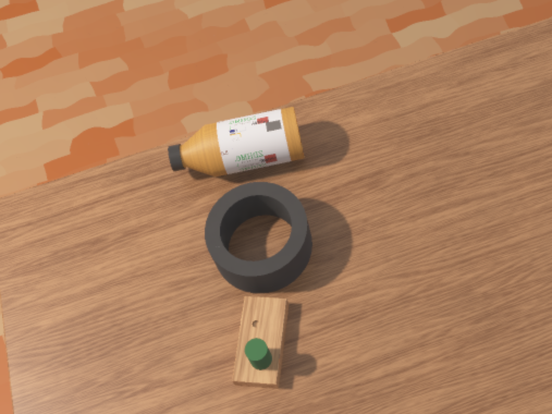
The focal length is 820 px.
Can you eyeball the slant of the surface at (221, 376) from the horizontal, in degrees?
0 degrees

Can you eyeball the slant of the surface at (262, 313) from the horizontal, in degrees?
0 degrees

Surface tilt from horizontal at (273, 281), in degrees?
90 degrees

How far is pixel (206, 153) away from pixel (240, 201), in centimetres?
7.0 centimeters

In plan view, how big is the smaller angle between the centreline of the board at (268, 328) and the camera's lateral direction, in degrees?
83 degrees

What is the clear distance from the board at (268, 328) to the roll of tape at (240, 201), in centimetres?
0.9 centimeters

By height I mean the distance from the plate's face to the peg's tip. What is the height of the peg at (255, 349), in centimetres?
3.2 centimeters

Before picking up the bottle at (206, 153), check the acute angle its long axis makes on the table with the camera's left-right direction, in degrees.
9 degrees

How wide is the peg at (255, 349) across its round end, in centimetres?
2.2 centimeters

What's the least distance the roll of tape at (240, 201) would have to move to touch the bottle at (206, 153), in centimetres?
3.2 centimeters

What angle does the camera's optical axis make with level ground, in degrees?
62 degrees

